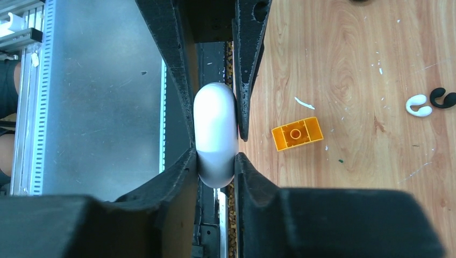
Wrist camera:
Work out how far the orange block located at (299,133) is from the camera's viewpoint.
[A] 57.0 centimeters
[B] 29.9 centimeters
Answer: B
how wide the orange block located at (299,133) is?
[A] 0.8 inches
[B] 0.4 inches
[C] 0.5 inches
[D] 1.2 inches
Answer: D
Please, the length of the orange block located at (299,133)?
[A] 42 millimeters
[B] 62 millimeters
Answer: B
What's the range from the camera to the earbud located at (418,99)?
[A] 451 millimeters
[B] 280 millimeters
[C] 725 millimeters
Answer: B
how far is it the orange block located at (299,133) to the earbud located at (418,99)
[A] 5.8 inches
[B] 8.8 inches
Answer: A
